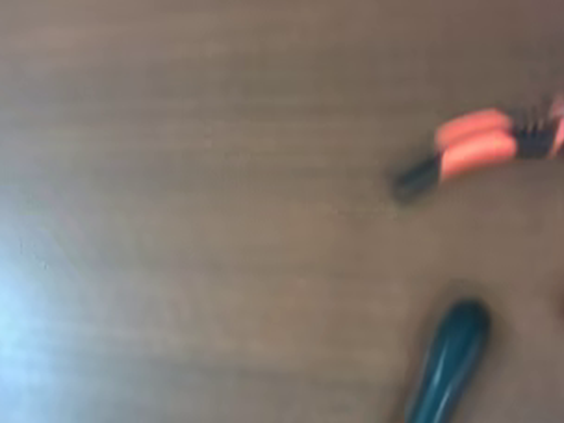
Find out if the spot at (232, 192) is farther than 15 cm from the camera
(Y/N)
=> Y
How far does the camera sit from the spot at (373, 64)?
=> 39.2 cm
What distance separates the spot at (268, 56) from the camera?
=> 40.7 cm
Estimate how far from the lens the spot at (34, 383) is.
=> 33.1 cm
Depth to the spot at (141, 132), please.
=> 39.7 cm
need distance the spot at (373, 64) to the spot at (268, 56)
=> 6.7 cm
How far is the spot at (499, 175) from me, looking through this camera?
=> 34.9 cm
